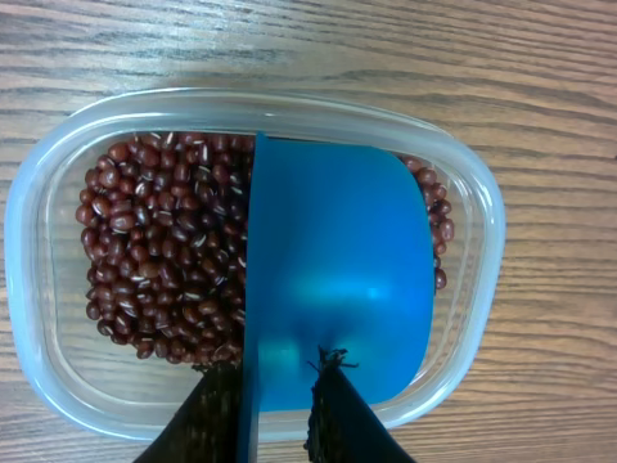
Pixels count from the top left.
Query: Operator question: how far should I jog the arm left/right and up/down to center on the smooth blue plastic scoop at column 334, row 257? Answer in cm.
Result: 1.2 to the right; 2.3 up
